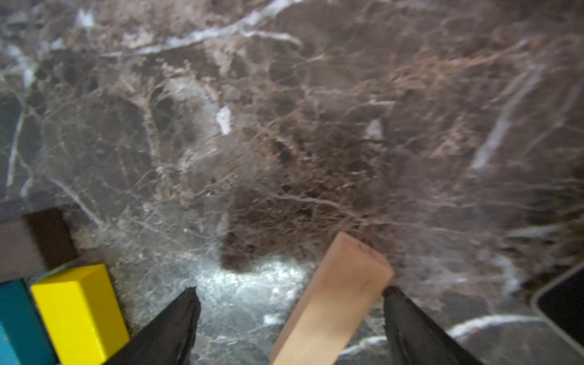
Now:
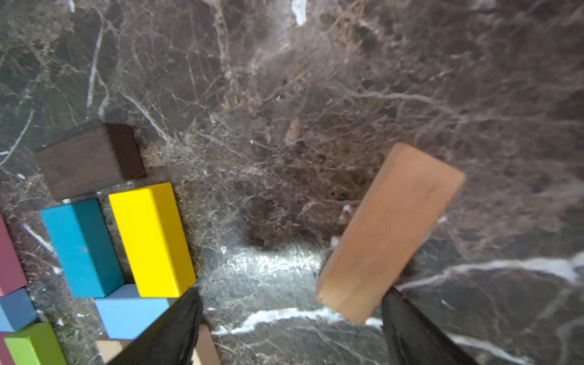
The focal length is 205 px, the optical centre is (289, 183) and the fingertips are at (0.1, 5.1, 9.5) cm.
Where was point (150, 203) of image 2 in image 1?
[78, 295]
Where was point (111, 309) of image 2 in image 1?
out of view
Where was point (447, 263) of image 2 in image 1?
[362, 336]
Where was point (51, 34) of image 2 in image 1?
out of view
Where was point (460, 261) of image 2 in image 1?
[372, 334]
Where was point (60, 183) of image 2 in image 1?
out of view
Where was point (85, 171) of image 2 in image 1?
[2, 262]
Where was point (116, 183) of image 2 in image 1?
[40, 273]
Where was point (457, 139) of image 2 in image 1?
[361, 237]
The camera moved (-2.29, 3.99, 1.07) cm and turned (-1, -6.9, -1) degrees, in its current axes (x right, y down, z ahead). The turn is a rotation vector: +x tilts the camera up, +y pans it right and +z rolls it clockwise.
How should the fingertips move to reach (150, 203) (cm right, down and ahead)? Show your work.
Same point in image 1: (78, 295)
Lens distortion: small, but non-square pixels can throw off triangulation
Depth ≈ 10.6 cm
Right of the camera = (x - centre x) * depth / focal length = (150 - 289) * 10.6 / 205 = -7.2 cm
Down from the camera = (y - centre y) * depth / focal length = (203 - 183) * 10.6 / 205 = 1.0 cm
Offset = (right, down, depth) - fingertips = (-7.2, 1.0, 10.6) - (0.1, 5.1, 9.5) = (-7.3, -4.1, 1.1) cm
Is that point where the fingertips would close? no
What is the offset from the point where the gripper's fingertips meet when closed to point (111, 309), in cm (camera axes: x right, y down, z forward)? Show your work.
Same point in image 1: out of view, so can't triangulate
Depth ≈ 13.2 cm
Right of the camera ≈ -11.5 cm
Down from the camera ≈ 7.6 cm
Offset = (right, down, depth) - fingertips = (-11.5, 7.6, 13.2) - (0.1, 5.1, 9.5) = (-11.6, 2.5, 3.7) cm
Is that point where the fingertips would close? no
